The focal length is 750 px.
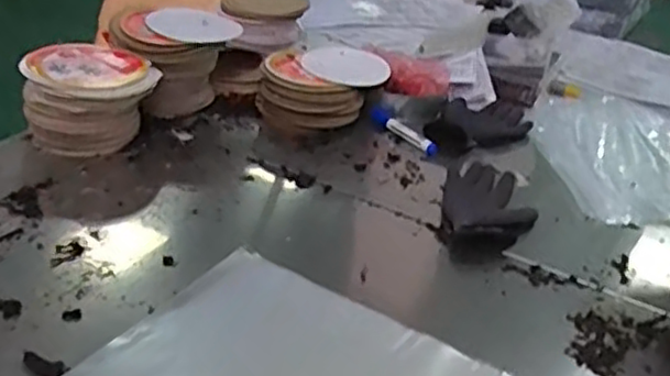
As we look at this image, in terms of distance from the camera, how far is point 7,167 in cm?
90.0

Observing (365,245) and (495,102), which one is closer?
(365,245)

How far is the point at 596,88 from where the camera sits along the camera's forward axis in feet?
4.534

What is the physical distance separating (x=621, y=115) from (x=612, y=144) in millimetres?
135

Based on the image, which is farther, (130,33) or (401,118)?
(401,118)

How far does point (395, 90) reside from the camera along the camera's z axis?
1146 mm

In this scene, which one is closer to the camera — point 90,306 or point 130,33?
point 90,306

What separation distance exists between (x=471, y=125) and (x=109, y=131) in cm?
54.6

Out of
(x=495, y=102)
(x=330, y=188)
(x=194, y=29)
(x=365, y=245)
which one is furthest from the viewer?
(x=495, y=102)

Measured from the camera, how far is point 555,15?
49.95 inches

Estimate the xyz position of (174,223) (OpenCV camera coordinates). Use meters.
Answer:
(-0.186, 0.041, 0.868)

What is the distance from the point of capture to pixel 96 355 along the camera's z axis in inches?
26.12

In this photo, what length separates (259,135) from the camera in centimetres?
106.3

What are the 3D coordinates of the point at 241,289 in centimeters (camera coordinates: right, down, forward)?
(-9.3, 10.1, 75.1)

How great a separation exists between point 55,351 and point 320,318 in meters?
0.244

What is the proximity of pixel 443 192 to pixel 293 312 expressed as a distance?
338mm

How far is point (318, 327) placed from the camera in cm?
72.5

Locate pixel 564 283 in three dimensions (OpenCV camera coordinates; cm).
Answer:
(26.4, 10.9, 86.0)

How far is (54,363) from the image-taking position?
2.157 ft

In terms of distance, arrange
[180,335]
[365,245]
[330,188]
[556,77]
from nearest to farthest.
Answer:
[180,335] → [365,245] → [330,188] → [556,77]

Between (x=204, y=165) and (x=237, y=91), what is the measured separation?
7.63 inches

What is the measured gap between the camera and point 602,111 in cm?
129.5

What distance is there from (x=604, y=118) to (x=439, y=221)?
1.628ft
